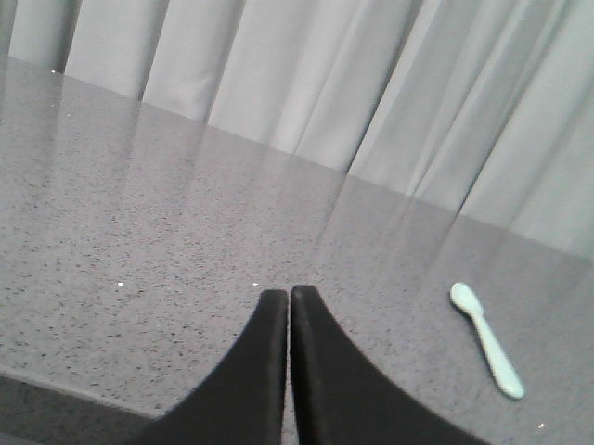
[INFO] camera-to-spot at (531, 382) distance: 0.40m.
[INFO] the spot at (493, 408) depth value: 0.34m.
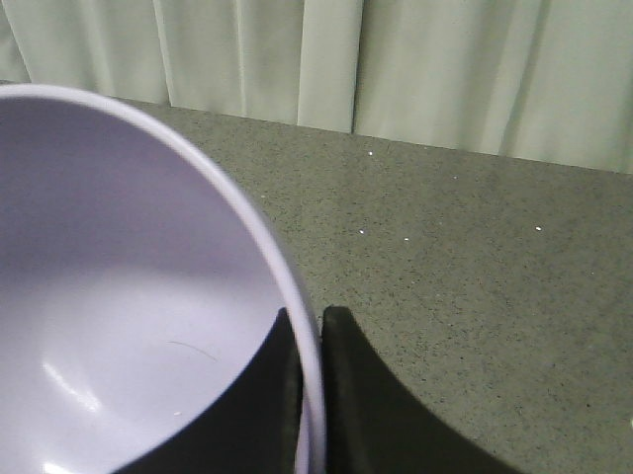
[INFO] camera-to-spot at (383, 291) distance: 0.56m.
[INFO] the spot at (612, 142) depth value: 0.74m.
